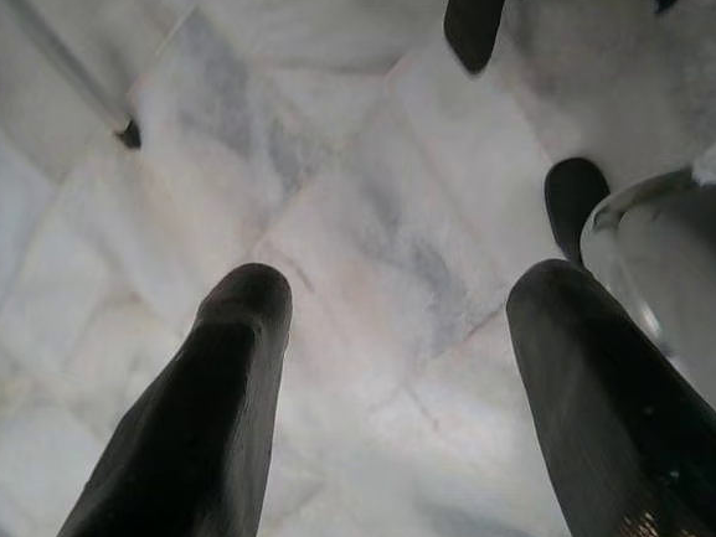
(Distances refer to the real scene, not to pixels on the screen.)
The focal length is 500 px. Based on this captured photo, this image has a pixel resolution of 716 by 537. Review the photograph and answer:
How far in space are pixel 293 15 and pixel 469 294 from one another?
396mm

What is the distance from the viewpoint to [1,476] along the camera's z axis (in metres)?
0.890

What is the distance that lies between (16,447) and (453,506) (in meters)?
0.760

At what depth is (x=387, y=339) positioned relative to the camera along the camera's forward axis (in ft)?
2.102

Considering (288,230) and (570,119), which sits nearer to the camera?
(570,119)

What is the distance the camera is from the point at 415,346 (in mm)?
633

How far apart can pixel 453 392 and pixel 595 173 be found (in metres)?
0.312

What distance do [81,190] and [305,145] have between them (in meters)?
0.345

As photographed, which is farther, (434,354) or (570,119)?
(434,354)

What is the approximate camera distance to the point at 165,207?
0.680m

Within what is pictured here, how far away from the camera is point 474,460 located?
0.641 m

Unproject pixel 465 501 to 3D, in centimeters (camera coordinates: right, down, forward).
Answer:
(14.6, 31.3, 65.5)

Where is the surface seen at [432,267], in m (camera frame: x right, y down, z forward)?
(0.094, -0.001, 0.609)

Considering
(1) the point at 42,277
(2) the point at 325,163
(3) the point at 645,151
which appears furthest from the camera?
(1) the point at 42,277

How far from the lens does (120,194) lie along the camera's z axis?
0.692m

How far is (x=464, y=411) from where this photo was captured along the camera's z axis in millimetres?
631

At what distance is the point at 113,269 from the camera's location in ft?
2.383

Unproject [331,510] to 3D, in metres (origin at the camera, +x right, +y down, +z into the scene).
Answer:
(-0.036, 0.351, 0.713)

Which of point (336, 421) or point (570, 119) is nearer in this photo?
point (570, 119)

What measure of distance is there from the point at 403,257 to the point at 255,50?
1.028 ft

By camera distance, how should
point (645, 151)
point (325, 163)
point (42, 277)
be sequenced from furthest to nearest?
point (42, 277) → point (325, 163) → point (645, 151)

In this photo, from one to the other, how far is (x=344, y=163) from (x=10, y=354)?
66.3 centimetres

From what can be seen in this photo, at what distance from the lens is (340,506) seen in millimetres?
708
